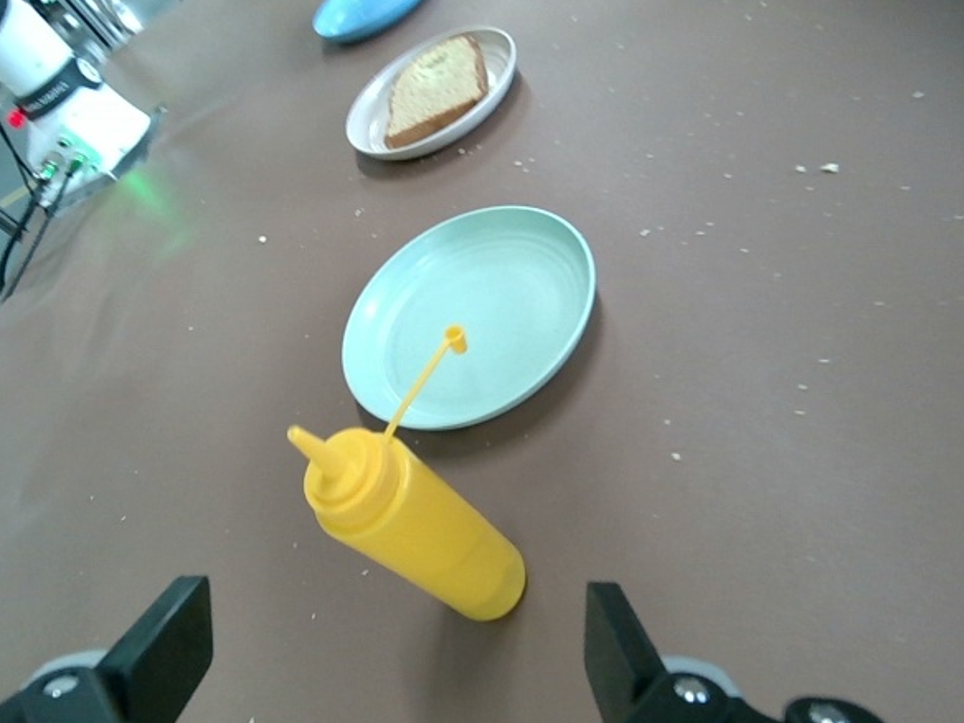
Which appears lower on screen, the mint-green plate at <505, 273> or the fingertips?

the fingertips

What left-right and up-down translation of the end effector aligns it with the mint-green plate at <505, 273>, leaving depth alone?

right: 2.3 in; up: 3.5 in

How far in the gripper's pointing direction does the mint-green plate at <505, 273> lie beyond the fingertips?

about 13.3 in

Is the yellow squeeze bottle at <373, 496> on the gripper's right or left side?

left

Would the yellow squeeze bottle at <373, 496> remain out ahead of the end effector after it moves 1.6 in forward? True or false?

true

